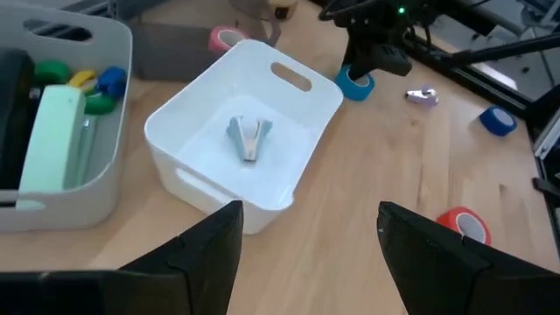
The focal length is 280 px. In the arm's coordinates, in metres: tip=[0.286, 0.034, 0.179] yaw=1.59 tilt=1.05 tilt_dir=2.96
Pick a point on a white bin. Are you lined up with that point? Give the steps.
White bin: pixel (238, 88)
Where the gripper would land if lowered vertically: (227, 305)
Gap right in the picture ≈ -0.021 m (measured parallel to the ground, though from here the point appears right of the landing spot)
Gap up in the picture ≈ 0.259 m
Picture right, in the arm's axes = (cos(yaw), sin(yaw)) = (cos(1.59), sin(1.59)) = (-0.019, 1.000)
Picture up, in the arm's axes = (-sin(yaw), cos(yaw)) = (-1.000, -0.019)
Move = gap right × picture right + gap up × picture up = -0.021 × (-0.019, 1.000) + 0.259 × (-1.000, -0.019) = (-0.259, -0.026) m
Target = tip + move = (0.286, 0.034) + (-0.259, -0.026) = (0.027, 0.008) m
Length of the move = √((-0.259)² + (-0.026)²) = 0.260 m
Lined up (within 0.02 m)? 0.260 ≥ 0.02, so no
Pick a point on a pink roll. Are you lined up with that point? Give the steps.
Pink roll: pixel (226, 35)
Where the gripper would land if lowered vertically: (227, 305)
Gap right in the picture ≈ -0.052 m
Gap up in the picture ≈ 0.355 m
Picture right, in the arm's axes = (cos(yaw), sin(yaw)) = (cos(1.59), sin(1.59)) = (-0.019, 1.000)
Picture up, in the arm's axes = (-sin(yaw), cos(yaw)) = (-1.000, -0.019)
Move = gap right × picture right + gap up × picture up = -0.052 × (-0.019, 1.000) + 0.355 × (-1.000, -0.019) = (-0.354, -0.059) m
Target = tip + move = (0.286, 0.034) + (-0.354, -0.059) = (-0.068, -0.025) m
Length of the move = √((-0.354)² + (-0.059)²) = 0.359 m
Lined up (within 0.02 m)? 0.359 ≥ 0.02, so no
